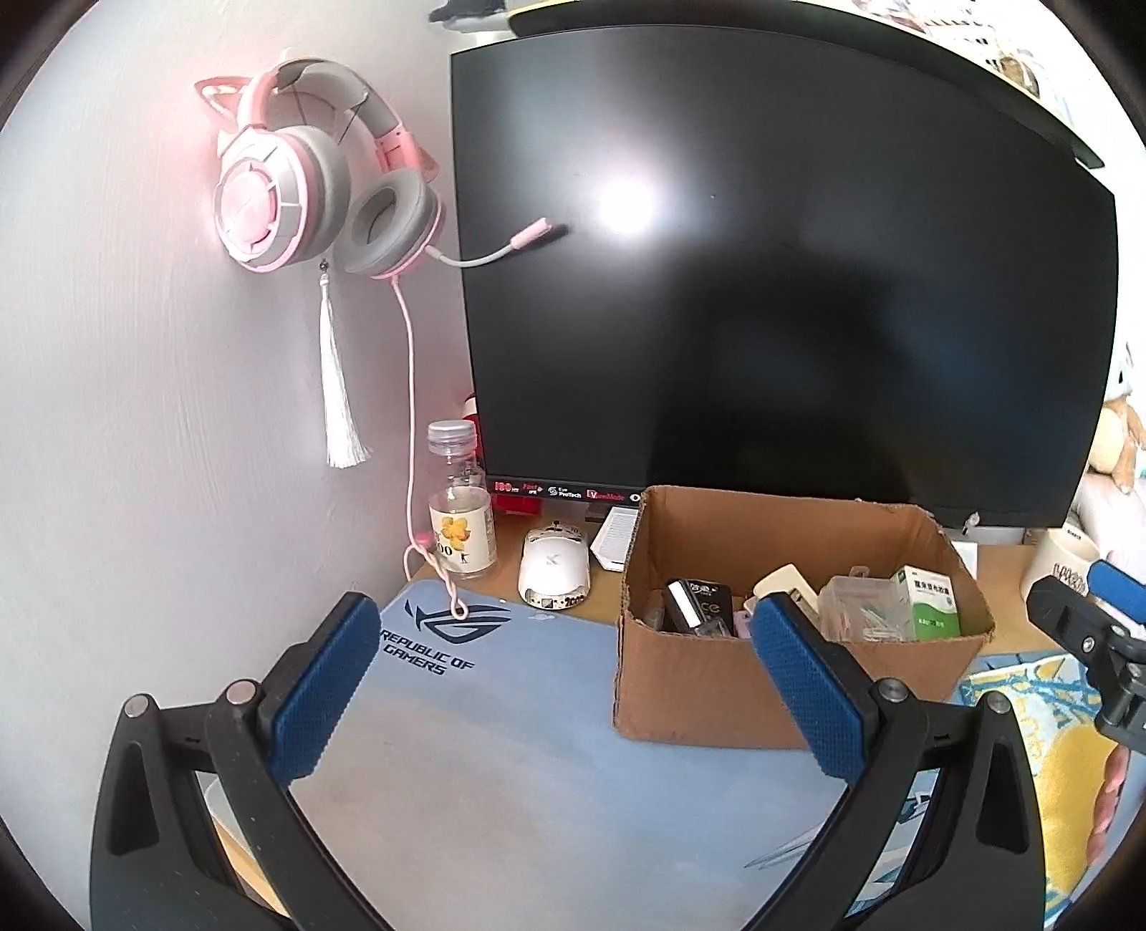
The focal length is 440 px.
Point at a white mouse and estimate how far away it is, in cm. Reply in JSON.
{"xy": [555, 557], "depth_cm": 38.1}
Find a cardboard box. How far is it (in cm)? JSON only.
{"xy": [682, 690], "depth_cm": 20.4}
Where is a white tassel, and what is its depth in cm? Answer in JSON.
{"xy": [344, 447], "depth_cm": 31.8}
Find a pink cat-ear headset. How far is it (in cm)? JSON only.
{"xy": [284, 208], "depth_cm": 17.6}
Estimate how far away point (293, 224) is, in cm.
18.5
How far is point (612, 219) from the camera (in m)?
0.252
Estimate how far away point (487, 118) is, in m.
0.231
